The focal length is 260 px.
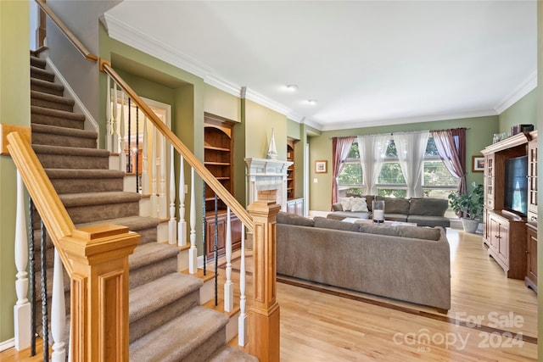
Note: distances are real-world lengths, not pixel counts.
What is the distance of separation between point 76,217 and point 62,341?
1.23 m

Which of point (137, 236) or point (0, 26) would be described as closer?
point (137, 236)

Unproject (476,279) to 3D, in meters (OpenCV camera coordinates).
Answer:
(2.69, 1.29, 3.46)

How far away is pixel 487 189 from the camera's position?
4762 mm

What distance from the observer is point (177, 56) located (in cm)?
339

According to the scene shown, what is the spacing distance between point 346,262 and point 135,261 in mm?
2250

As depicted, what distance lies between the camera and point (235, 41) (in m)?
3.09

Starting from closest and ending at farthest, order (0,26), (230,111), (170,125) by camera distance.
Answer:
1. (0,26)
2. (170,125)
3. (230,111)

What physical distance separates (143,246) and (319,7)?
8.57ft

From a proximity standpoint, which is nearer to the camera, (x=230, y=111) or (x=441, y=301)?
(x=441, y=301)

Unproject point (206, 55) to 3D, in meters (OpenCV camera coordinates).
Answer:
(-0.84, -1.63, 3.44)

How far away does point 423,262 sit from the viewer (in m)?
2.71

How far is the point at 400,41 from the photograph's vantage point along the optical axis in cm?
305

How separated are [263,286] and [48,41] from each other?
4.03 meters

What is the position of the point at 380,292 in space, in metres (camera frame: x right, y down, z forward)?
(1.21, 1.23, 2.92)

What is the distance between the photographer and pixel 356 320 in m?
2.51

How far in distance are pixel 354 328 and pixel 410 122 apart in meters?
6.23

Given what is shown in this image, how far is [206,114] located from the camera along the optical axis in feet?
14.1

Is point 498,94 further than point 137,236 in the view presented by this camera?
Yes

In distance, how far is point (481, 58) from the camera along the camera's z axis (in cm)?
351

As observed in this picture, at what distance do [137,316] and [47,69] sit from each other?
11.4 feet

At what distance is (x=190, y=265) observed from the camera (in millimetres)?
2127

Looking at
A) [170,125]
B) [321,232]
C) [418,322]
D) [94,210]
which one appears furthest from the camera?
[170,125]
